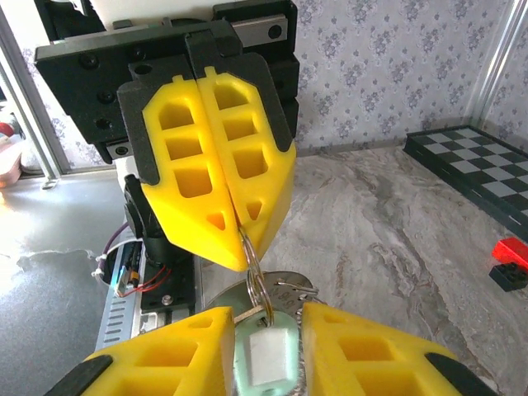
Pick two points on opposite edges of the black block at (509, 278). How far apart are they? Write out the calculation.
Real size: about 3.6 cm
Endpoints: (507, 264), (511, 290)
Apparent size = sqrt((511 - 507)^2 + (290 - 264)^2) = 26 px
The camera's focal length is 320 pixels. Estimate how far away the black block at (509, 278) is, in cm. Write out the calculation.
Distance = focal length * real size / apparent size = 320 * 3.6 / 26 = 44.3 cm
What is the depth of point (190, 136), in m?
0.104
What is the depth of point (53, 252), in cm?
50.6
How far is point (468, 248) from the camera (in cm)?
50.1
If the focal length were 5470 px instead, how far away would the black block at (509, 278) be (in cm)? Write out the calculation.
Distance = focal length * real size / apparent size = 5470 * 3.6 / 26 = 757.4 cm
